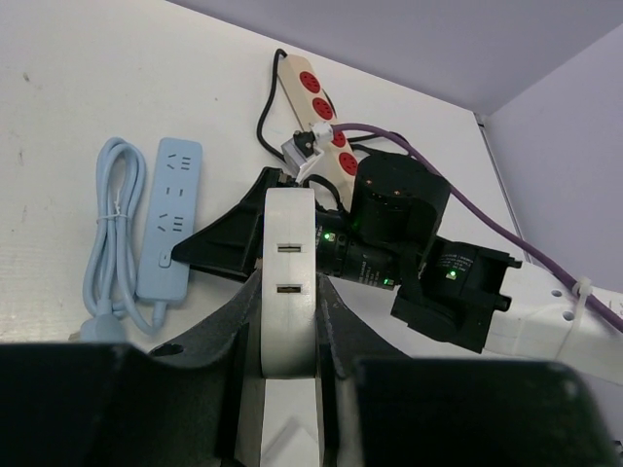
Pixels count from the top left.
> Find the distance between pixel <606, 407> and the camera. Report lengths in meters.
Its depth is about 0.688m.
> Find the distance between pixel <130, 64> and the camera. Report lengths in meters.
Its depth is about 0.438m.
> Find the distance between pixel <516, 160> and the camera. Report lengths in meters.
Its depth is about 0.841m.
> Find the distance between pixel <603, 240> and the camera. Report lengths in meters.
Its depth is about 0.699m.
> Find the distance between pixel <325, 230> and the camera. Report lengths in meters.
Its depth is about 0.335m.
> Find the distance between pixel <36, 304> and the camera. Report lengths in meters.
Its depth is about 0.310m.
